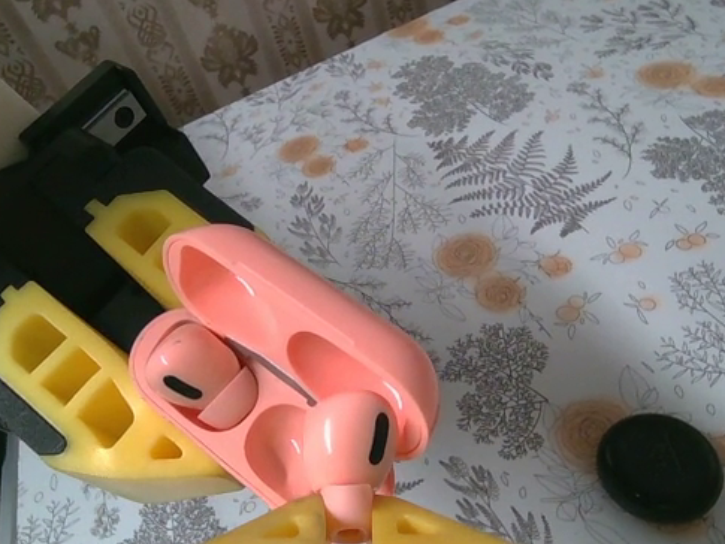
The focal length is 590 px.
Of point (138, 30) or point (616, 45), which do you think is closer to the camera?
point (616, 45)

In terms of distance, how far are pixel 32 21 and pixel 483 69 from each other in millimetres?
450

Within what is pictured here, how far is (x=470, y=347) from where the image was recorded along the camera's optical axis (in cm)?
33.8

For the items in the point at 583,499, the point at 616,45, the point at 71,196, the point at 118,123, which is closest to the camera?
the point at 71,196

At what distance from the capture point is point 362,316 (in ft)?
0.31

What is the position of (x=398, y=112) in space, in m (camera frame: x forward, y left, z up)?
(0.536, -0.032, 0.143)

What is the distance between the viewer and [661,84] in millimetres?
468

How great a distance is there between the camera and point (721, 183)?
380mm

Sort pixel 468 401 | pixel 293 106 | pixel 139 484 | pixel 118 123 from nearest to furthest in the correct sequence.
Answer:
pixel 139 484, pixel 118 123, pixel 468 401, pixel 293 106

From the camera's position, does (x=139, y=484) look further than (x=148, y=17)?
No

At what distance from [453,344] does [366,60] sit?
38.8 centimetres

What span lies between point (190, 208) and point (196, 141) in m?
0.48

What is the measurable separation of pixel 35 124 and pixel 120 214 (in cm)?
3.6

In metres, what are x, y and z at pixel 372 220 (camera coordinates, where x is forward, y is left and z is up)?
(0.440, -0.007, 0.038)

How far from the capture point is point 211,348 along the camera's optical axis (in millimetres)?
104

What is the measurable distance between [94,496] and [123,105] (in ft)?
0.83

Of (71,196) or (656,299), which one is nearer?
(71,196)

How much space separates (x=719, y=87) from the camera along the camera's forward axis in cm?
44.7

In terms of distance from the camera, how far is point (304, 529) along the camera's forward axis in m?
0.08

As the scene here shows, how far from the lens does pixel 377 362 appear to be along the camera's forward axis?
0.09 meters

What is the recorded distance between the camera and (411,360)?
0.302 ft

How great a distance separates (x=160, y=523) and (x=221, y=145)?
0.38 m

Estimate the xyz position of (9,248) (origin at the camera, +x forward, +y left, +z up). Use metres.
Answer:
(0.137, 0.085, 0.006)
